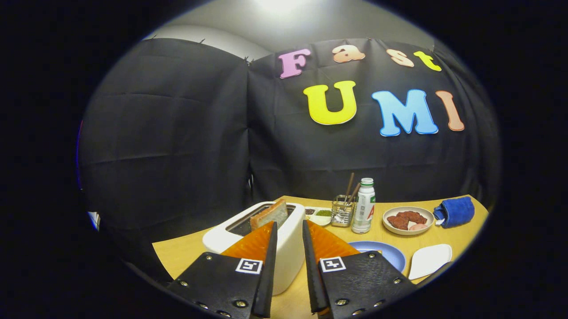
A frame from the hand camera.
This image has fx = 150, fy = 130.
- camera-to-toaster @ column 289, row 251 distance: 186 mm
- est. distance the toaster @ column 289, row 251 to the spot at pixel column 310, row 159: 680 mm
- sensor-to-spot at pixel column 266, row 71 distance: 931 mm
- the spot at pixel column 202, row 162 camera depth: 738 mm
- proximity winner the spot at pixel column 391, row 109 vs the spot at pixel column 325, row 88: the spot at pixel column 391, row 109
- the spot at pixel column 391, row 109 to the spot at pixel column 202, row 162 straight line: 1115 mm
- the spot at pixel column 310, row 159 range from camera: 827 mm
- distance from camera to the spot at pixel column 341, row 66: 683 mm
